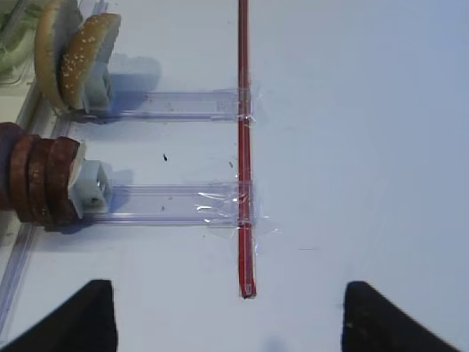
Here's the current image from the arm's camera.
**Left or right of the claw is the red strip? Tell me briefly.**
Right for the red strip.

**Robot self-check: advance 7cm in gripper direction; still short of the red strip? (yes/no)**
yes

